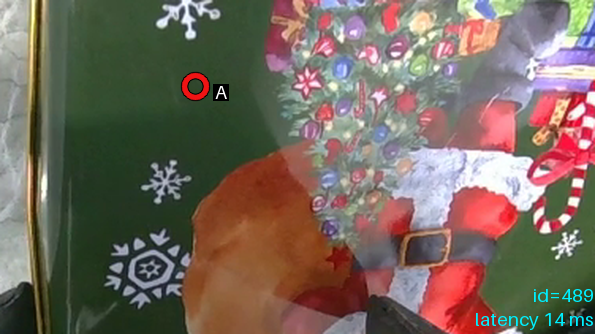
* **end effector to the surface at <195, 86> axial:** 11 millimeters
